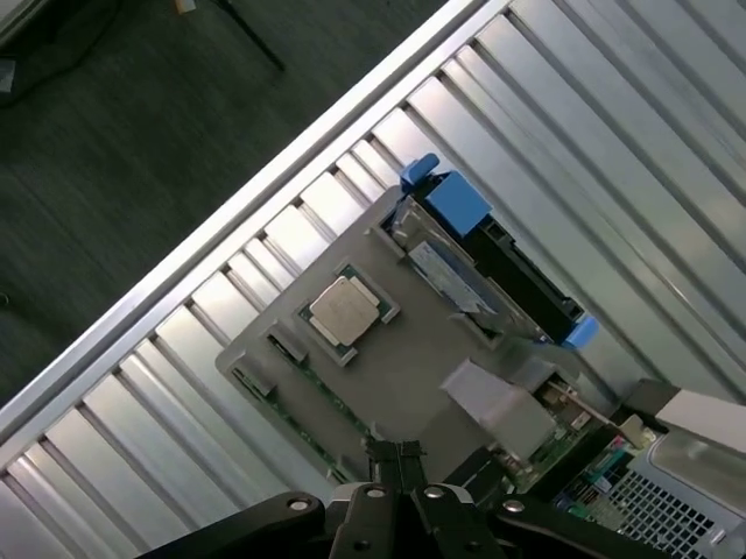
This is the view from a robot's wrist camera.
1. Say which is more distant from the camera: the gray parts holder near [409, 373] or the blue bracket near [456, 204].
the gray parts holder
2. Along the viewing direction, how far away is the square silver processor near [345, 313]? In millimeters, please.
about 350 mm
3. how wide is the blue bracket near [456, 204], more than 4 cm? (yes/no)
no
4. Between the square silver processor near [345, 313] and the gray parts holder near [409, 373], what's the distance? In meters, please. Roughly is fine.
about 0.07 m
